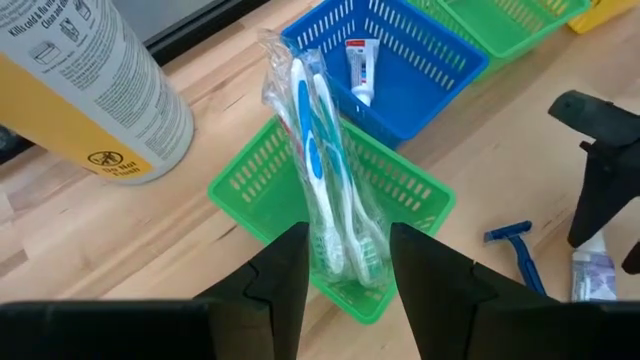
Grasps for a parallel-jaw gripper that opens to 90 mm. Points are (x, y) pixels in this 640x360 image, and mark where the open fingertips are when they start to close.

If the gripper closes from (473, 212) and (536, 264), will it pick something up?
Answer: No

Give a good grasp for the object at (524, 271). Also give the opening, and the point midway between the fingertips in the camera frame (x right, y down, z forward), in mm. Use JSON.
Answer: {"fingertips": [[471, 254], [535, 255]], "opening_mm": 54, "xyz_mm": [151, 60, 268]}

